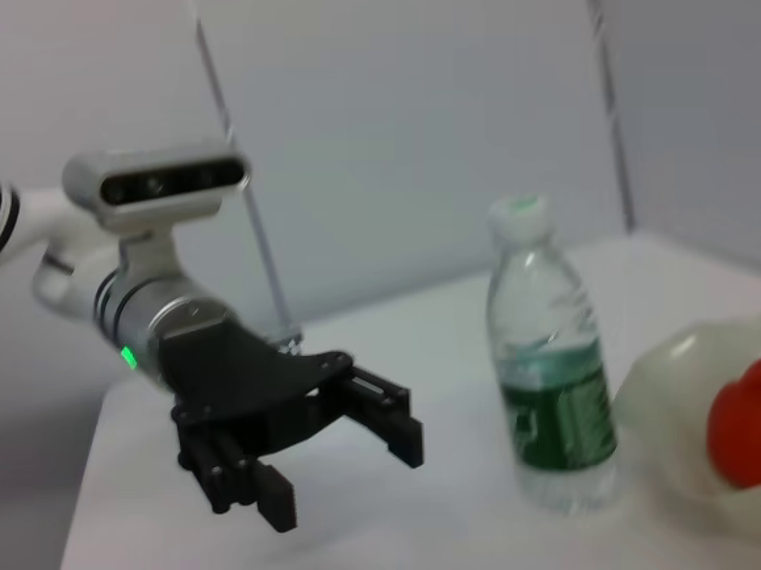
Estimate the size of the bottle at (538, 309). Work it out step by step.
True size ≈ 17.7 cm
Edges: (518, 199), (576, 513)
Apparent size = √((576 − 518)² + (513 − 199)²) = 319 px
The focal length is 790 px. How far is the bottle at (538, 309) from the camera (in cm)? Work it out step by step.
Distance from the camera = focal length × true size ÷ apparent size = 790 × 17.7 ÷ 319 = 43.8 cm
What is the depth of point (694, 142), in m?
0.747
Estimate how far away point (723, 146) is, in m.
0.708
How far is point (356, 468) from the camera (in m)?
0.543
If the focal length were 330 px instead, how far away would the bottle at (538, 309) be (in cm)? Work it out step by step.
Distance from the camera = focal length × true size ÷ apparent size = 330 × 17.7 ÷ 319 = 18.3 cm
